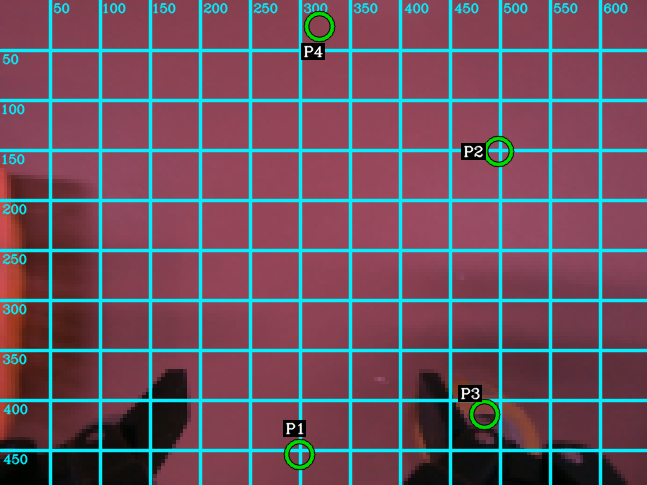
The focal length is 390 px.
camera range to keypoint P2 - 41.2 cm
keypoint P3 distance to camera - 38.8 cm
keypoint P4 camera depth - 39.9 cm
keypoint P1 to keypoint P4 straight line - 44.4 cm
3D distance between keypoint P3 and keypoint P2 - 27.1 cm
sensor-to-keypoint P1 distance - 40.9 cm
